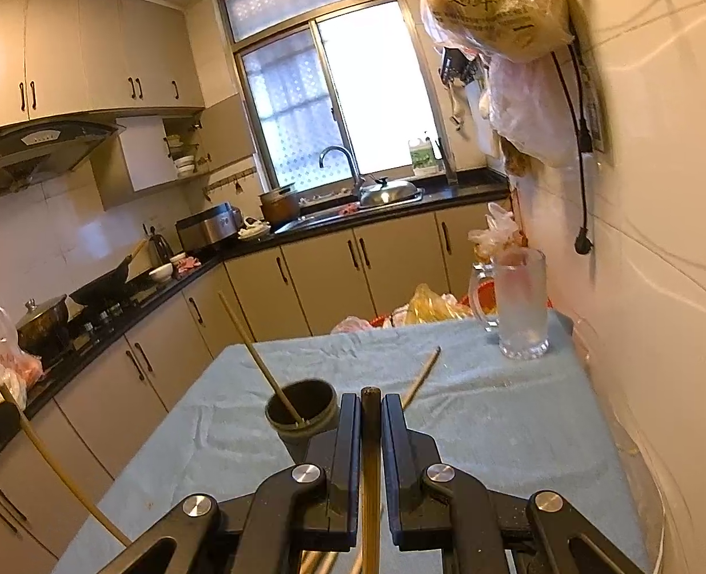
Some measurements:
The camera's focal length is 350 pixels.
Tell me the distance from the camera to the spot at pixel x=386, y=225. Answer in metres.
Answer:
1.51
Please report the distance between the lens and the spot at pixel x=455, y=127. Answer in metres.
Answer:
1.73
Can you tell how far the spot at pixel x=457, y=458 is from the camera in metres?
Answer:
0.35
Find the distance between the spot at pixel x=151, y=298 and the camera. Answer in metres.
Answer:
1.31
Based on this photo, what's the distance between the spot at pixel x=151, y=298 and the spot at pixel x=308, y=140 in metres?
Answer:
1.38
